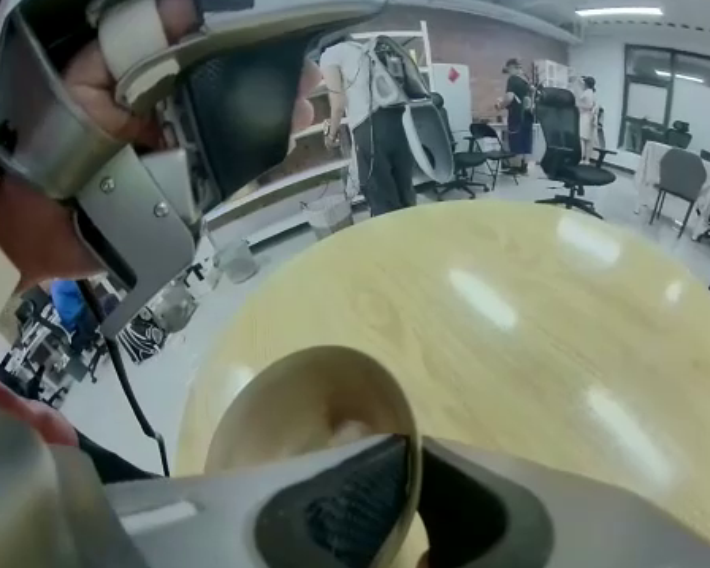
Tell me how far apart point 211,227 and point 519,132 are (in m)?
3.88

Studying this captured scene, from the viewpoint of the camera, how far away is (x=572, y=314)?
0.17 metres

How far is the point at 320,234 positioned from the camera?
1.93 meters

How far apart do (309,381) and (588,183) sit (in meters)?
2.27

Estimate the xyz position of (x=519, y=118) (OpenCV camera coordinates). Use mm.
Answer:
(2004, -2324, 2387)

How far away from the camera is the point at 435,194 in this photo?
2496mm

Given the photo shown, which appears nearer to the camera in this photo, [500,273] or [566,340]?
[566,340]

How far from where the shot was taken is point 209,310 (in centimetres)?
195.4

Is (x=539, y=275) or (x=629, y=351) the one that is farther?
(x=539, y=275)

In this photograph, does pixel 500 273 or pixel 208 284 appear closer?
pixel 500 273

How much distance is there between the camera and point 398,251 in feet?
1.12

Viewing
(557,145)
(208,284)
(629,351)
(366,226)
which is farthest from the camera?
(208,284)

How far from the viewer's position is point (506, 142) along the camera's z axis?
9.042ft

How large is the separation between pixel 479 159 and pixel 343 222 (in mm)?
1554

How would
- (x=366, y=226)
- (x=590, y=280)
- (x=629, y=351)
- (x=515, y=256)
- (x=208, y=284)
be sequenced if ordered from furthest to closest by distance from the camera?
(x=208, y=284) → (x=366, y=226) → (x=515, y=256) → (x=590, y=280) → (x=629, y=351)

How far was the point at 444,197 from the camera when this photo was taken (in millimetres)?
2394

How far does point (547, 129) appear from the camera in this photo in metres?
1.44

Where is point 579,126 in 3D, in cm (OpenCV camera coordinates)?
(185.4, -153.5, 134.5)

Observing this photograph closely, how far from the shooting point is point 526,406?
125mm

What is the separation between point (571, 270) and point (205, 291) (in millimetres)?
2603

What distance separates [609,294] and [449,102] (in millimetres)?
2977

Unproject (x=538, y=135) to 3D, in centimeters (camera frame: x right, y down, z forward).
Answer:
(253.5, -235.3, 261.4)

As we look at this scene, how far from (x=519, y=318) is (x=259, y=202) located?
263.1 centimetres
